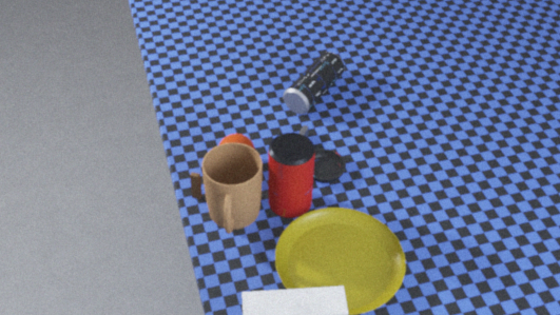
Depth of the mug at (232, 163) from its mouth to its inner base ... 0.097 m
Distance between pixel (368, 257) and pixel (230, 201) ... 0.213 m
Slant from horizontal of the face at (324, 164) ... 0°
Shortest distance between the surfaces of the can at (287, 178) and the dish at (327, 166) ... 0.022 m
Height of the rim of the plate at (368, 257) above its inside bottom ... 0.016 m
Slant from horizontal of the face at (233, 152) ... 90°
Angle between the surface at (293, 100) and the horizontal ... 90°
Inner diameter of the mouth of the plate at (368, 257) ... 0.179 m
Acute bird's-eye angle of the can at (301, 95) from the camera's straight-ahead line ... 32°
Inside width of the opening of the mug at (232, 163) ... 0.081 m
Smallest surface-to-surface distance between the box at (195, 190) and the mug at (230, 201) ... 0.014 m
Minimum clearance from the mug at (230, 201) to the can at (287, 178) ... 0.010 m
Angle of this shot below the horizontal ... 46°
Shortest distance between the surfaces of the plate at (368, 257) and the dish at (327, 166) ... 0.061 m
